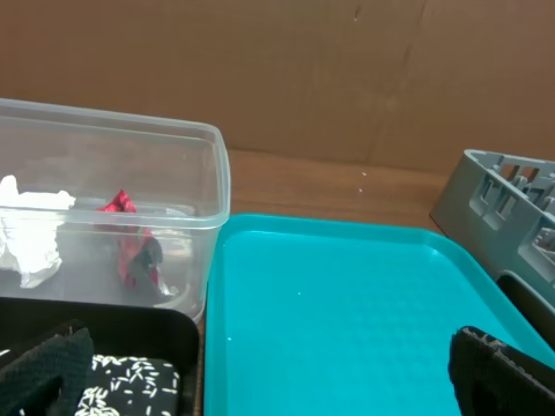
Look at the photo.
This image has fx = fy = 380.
How far ahead of your fingertips is the white tissue, counting only the way the gripper faces? -> 133 millimeters.
What direction, left or right, puts the gripper in line with the white tissue? -> Left.
